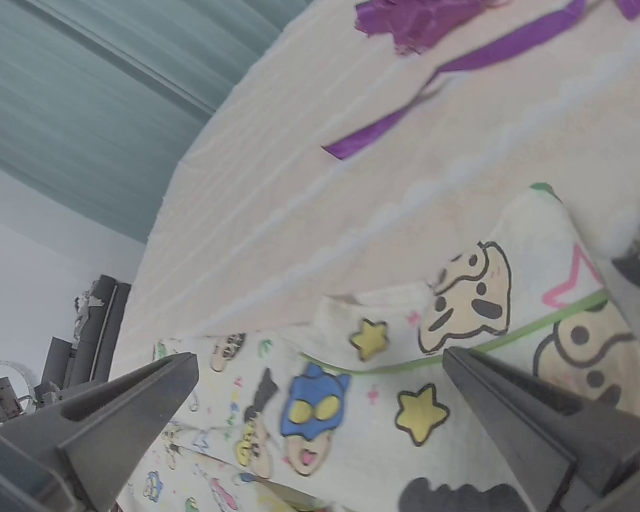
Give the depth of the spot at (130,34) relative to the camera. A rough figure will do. Estimated at 37 inches.
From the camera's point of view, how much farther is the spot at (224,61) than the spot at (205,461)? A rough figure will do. The spot at (224,61) is farther by 38 inches.
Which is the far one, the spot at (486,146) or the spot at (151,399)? The farther one is the spot at (486,146).
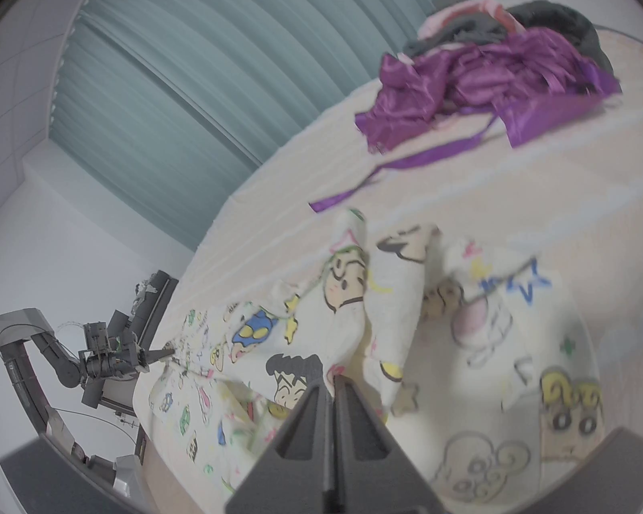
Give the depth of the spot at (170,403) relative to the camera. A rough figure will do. Estimated at 11 inches.
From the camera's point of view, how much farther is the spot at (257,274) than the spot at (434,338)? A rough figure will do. The spot at (257,274) is farther by 8 inches.
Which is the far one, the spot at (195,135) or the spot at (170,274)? The farther one is the spot at (170,274).
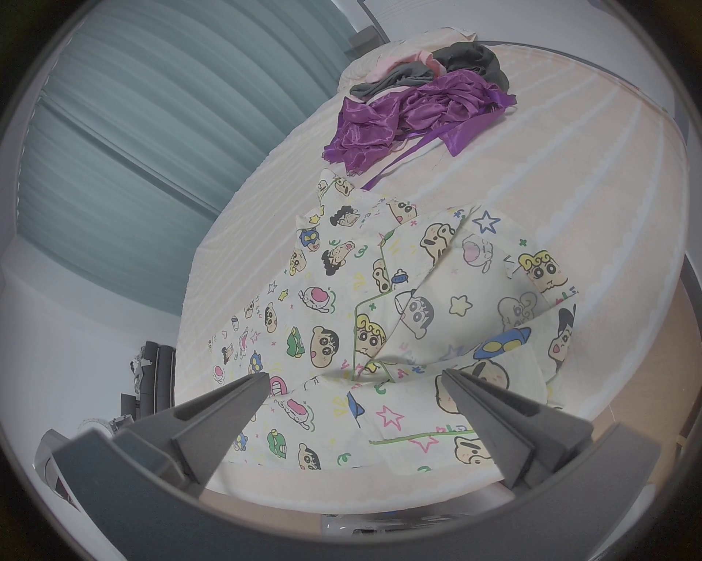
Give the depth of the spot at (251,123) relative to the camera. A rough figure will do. Estimated at 39 inches.
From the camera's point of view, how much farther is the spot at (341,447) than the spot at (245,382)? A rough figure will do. The spot at (341,447) is farther by 4 inches.
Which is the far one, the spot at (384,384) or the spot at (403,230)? The farther one is the spot at (403,230).
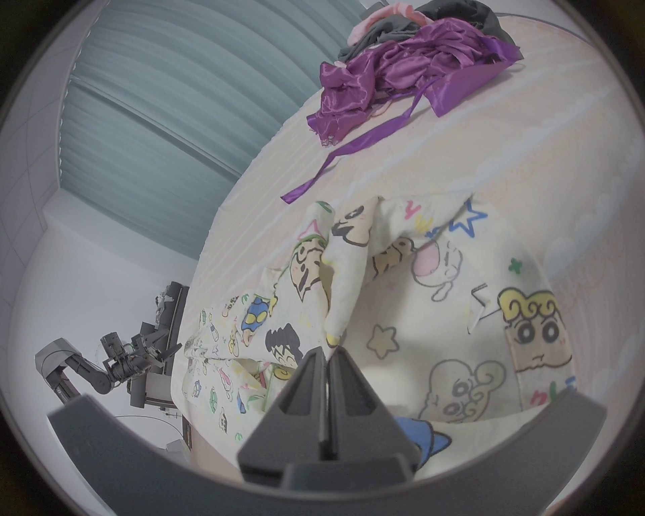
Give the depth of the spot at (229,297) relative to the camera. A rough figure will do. Estimated at 12 inches.
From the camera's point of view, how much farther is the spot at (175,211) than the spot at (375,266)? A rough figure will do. The spot at (175,211) is farther by 57 inches.
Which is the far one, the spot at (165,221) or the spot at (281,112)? The farther one is the spot at (165,221).
